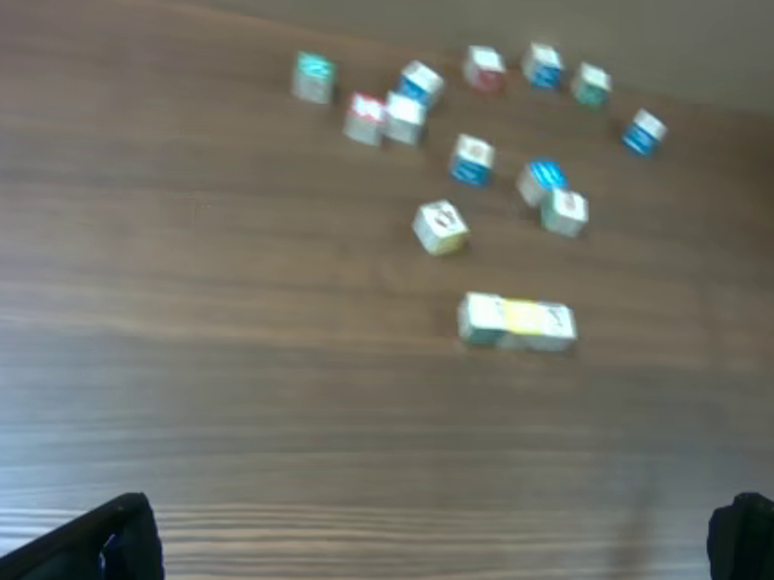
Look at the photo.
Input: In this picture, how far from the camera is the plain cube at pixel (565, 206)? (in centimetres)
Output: Depth: 56.7 cm.
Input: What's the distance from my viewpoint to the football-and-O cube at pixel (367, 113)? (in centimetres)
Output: Estimated at 55.3 cm.
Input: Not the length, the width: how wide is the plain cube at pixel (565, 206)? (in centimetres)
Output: Around 4.2 cm across.
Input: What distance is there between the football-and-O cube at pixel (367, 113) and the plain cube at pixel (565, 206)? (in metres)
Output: Roughly 0.207 m.
